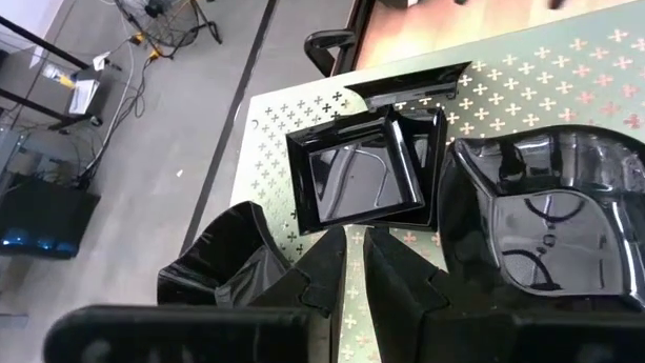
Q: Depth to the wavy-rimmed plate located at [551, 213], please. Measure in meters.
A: 0.150 meters
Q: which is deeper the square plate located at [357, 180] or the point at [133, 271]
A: The point at [133, 271]
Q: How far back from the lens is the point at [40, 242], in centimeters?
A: 226.1 centimeters
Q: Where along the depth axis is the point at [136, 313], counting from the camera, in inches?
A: 1.4 inches
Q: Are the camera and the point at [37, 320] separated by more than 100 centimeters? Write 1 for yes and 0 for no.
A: 1
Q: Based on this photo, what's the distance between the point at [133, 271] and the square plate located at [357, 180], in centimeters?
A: 213.9 centimeters
